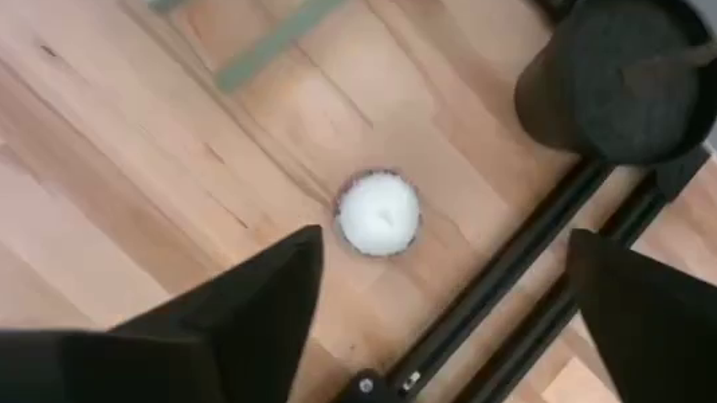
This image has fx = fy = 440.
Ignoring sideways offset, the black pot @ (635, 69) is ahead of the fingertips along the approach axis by 6.3 in.
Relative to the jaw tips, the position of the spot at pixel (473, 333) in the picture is lower.
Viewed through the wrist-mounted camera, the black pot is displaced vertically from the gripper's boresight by 0.9 in up.
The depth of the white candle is 11.8 in.
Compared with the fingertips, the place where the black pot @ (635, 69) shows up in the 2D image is higher.
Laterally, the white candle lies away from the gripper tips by 1.2 in to the left.
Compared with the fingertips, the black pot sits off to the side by 4.8 in to the right.
